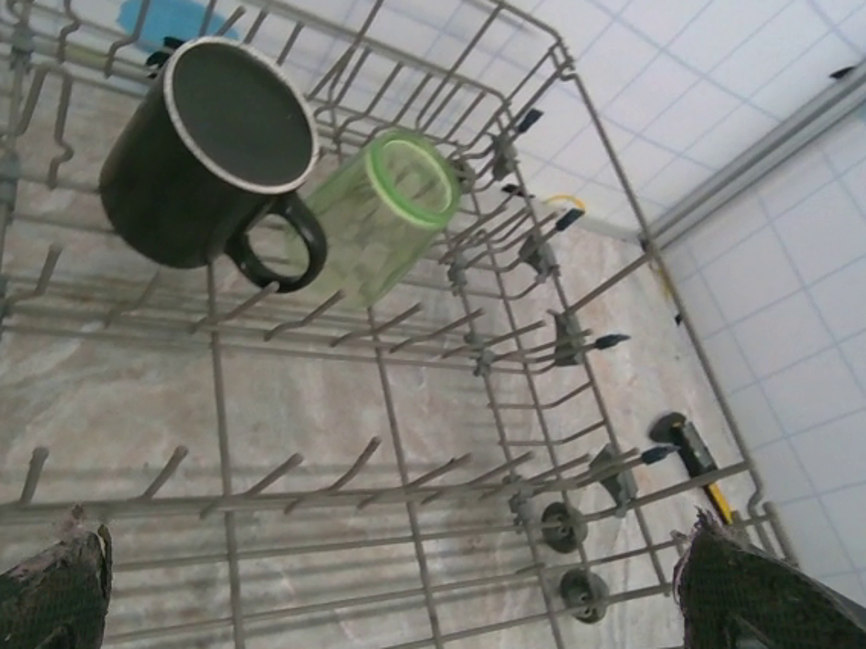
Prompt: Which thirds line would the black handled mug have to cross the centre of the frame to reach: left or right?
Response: right

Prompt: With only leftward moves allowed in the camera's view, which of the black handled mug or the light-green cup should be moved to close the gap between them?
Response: the light-green cup

